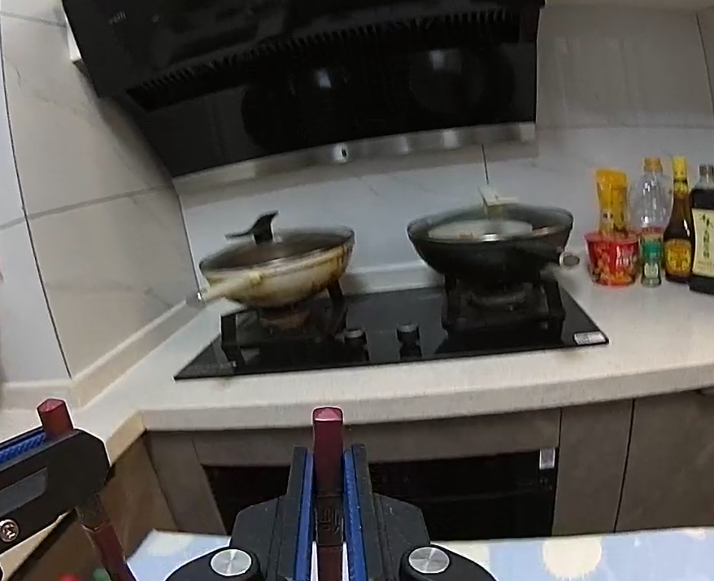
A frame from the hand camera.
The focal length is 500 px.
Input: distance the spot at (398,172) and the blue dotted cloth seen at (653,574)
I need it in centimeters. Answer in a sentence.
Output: Between the spot at (398,172) and the blue dotted cloth seen at (653,574), the distance is 100.3 cm.
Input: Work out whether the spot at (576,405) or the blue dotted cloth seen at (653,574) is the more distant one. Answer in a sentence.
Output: Comparing the blue dotted cloth seen at (653,574) and the spot at (576,405), the more distant object is the spot at (576,405).
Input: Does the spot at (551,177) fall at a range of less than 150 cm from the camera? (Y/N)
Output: Y
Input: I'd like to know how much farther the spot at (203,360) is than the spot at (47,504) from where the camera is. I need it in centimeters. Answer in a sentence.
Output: The camera's distance to the spot at (203,360) is greater than its distance to the spot at (47,504) by 83.5 cm.
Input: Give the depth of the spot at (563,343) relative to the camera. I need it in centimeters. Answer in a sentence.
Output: From the lens, the spot at (563,343) is about 76.3 cm away.
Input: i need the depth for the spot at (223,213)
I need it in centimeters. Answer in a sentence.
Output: The range from the camera to the spot at (223,213) is 127.2 cm.
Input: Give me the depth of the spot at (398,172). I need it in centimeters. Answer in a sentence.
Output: The camera is separated from the spot at (398,172) by 118.5 cm.
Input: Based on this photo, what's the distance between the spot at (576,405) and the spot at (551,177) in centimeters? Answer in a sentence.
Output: A straight line from the spot at (576,405) to the spot at (551,177) would be 65.6 cm long.
